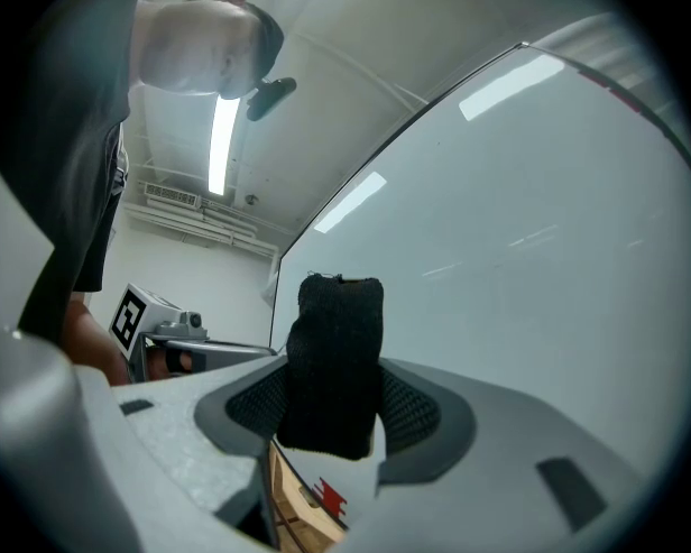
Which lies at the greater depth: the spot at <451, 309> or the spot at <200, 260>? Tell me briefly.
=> That would be the spot at <200, 260>.
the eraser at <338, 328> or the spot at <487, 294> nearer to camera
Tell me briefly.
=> Closer: the eraser at <338, 328>
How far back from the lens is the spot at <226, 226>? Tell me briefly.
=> It's 229.5 centimetres away.
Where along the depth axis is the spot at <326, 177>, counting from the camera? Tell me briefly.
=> The depth is 202.4 centimetres.
